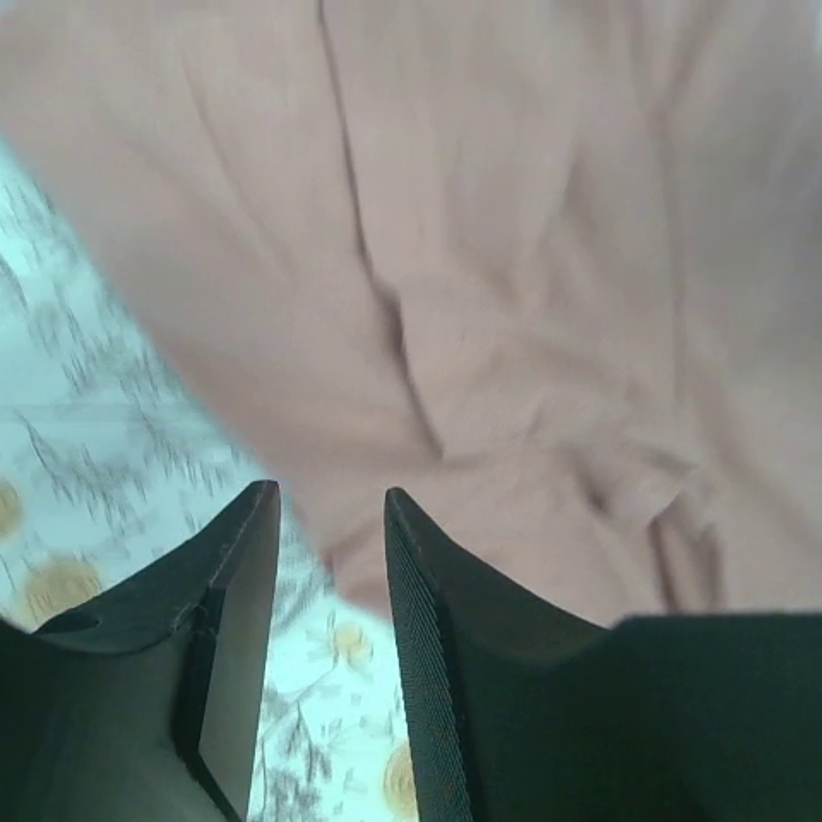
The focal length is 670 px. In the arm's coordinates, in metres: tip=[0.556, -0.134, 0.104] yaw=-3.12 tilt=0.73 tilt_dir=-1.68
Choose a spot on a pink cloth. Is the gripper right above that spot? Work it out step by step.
Pink cloth: pixel (514, 261)
Going straight down, the gripper lands at: (301, 432)
Offset right in the picture ≈ 0.073 m
Offset up in the picture ≈ 0.057 m
Picture right, in the arm's axes = (cos(yaw), sin(yaw)) = (cos(-3.12), sin(-3.12)) = (-1.000, -0.022)
Picture up, in the arm's axes = (-sin(yaw), cos(yaw)) = (0.022, -1.000)
Move = offset right · picture right + offset up · picture up = 0.073 · (-1.000, -0.022) + 0.057 · (0.022, -1.000) = (-0.072, -0.059) m
Target = tip + move = (0.556, -0.134) + (-0.072, -0.059) = (0.484, -0.193) m
Length of the move = √((-0.072)² + (-0.059)²) = 0.093 m
Lined up (within 0.02 m)? 0.093 ≥ 0.02, so no
